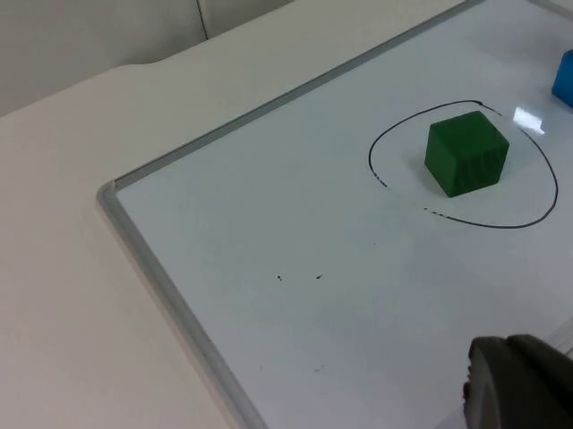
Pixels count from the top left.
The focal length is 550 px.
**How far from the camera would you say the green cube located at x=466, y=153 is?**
464 mm or so.

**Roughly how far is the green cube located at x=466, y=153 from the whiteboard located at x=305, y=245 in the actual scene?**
Roughly 156 mm.

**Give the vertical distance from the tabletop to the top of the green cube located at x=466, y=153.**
Its top is 52 mm up.

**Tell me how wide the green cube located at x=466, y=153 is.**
I'd put it at 72 mm.

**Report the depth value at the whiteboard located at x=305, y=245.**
I'd estimate 482 mm.

